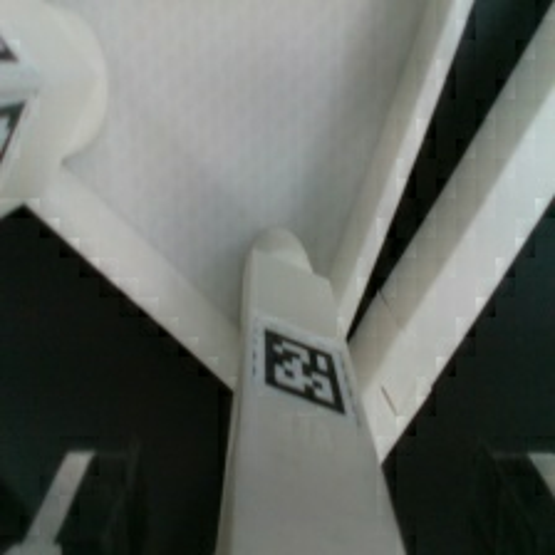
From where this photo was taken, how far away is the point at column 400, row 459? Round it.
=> 8 in from the camera.
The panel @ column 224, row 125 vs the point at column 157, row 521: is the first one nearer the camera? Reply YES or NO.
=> YES
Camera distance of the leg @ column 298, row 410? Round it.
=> Depth: 4 in.
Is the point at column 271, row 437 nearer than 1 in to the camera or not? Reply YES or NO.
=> NO
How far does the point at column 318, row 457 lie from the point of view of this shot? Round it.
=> Around 3 in.
